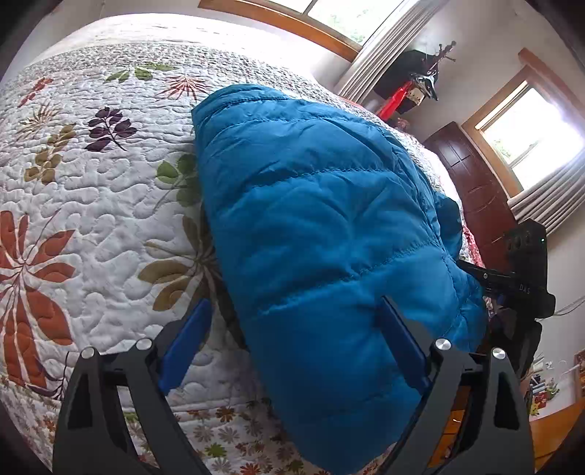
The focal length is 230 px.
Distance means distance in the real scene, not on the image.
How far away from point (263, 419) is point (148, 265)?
0.450 ft

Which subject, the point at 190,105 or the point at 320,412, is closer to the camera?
the point at 320,412

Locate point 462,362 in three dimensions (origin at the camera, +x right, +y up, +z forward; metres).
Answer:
(0.061, -0.045, 0.055)

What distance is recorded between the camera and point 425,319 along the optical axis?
10.9 cm

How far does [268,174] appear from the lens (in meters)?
0.12

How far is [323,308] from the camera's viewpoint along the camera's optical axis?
0.10 meters

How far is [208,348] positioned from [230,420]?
0.06 metres

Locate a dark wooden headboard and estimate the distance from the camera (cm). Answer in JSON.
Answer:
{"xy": [472, 190], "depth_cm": 168.9}

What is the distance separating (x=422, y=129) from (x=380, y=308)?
2.86 m

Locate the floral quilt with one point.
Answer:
(91, 219)

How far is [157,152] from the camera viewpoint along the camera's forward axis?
18.2cm

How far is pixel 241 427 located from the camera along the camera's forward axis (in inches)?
4.35

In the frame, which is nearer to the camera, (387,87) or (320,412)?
(320,412)

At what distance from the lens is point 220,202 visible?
13.2 centimetres

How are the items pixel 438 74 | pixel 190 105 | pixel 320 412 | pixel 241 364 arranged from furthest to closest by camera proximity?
pixel 438 74
pixel 190 105
pixel 241 364
pixel 320 412

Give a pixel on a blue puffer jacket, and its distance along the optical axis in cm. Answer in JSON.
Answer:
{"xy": [322, 205], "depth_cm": 12.0}

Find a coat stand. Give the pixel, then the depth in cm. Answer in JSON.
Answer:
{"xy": [421, 80], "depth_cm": 152.8}

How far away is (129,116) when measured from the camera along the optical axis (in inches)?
7.19

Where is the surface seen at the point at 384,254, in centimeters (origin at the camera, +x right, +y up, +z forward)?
(5.2, -0.8, 12.1)

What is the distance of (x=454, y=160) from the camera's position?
1851 mm

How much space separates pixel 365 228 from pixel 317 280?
0.04m
